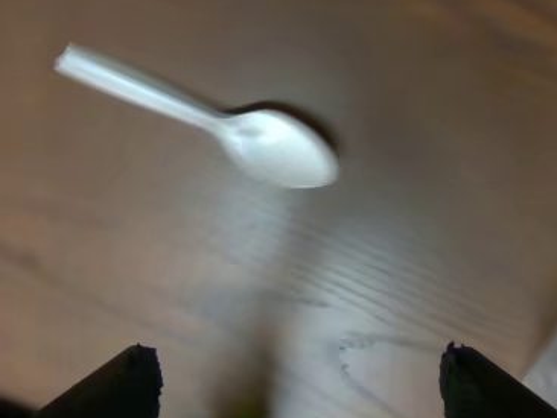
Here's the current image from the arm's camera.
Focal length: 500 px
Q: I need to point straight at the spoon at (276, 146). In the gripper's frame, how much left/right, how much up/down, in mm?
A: 10 mm left / 23 mm down.
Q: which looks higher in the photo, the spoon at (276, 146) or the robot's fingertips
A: The spoon at (276, 146).
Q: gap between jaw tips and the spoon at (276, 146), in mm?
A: 191 mm.
